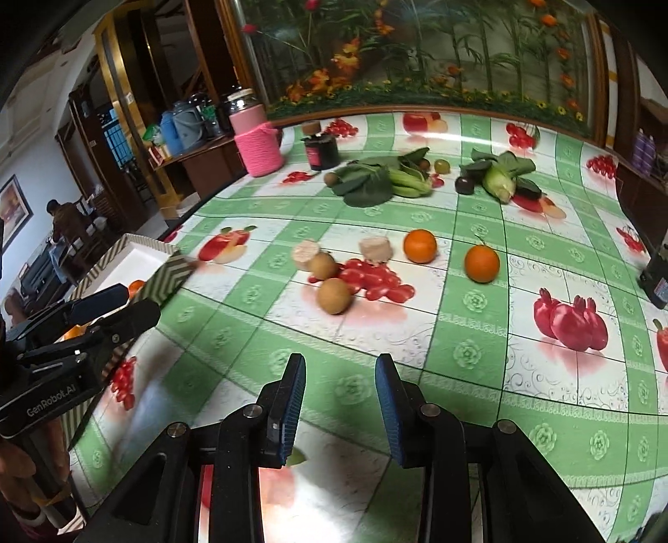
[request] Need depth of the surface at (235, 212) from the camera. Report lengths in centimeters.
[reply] 37.2 centimetres
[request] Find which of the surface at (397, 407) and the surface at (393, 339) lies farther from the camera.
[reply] the surface at (393, 339)
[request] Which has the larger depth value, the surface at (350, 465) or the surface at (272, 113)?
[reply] the surface at (272, 113)
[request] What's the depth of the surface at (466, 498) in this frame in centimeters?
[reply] 4.1 centimetres
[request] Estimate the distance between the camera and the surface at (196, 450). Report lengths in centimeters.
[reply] 6.1 centimetres
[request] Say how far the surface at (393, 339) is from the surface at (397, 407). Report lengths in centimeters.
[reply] 10.2 centimetres
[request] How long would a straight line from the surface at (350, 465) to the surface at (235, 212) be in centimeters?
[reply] 37.7 centimetres
